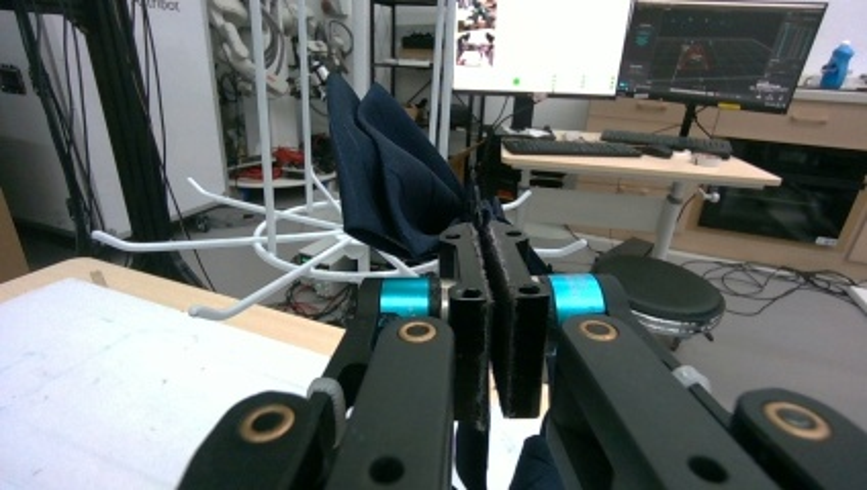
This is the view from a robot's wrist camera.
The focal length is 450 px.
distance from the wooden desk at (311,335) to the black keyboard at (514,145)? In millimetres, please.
roughly 1081 millimetres
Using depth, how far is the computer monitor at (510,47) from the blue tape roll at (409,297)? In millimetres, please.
roughly 1599 millimetres
